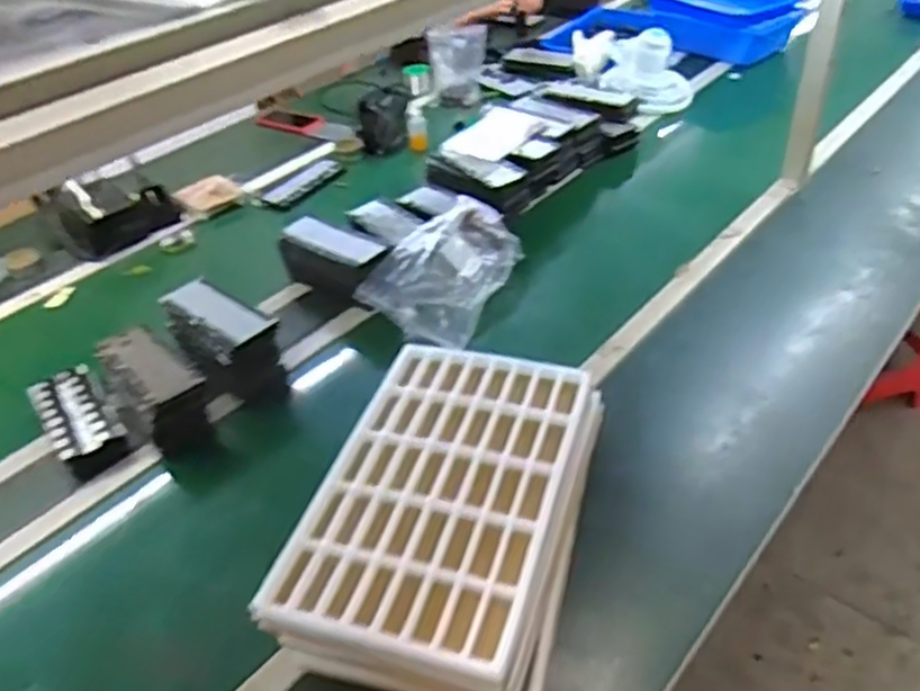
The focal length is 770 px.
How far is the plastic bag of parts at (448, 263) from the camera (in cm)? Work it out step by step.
Edge pixels: (498, 213), (404, 335)
Real size: about 26.3 cm
Size in the image = sqrt((498 - 404)^2 + (335 - 213)^2) = 154 px
Depth = focal length * real size / size in the image = 770 * 26.3 / 154 = 131.5 cm
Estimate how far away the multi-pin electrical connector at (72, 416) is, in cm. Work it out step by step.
Edge pixels: (51, 376), (106, 468)
Real size: about 15.7 cm
Size in the image = sqrt((106 - 51)^2 + (468 - 376)^2) = 107 px
Depth = focal length * real size / size in the image = 770 * 15.7 / 107 = 113.0 cm
